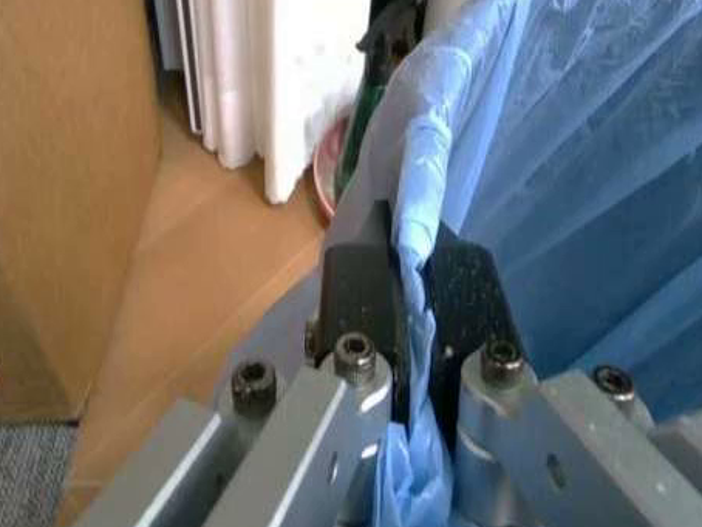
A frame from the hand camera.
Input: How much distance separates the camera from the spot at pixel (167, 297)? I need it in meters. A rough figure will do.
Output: 0.58
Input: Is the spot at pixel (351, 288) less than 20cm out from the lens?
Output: yes
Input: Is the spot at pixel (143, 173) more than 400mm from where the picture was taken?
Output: yes
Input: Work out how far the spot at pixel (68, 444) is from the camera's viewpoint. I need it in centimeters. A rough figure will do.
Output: 49
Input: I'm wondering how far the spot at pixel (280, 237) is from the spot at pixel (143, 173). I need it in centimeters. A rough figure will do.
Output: 18
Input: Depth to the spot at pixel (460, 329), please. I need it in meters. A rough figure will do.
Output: 0.09
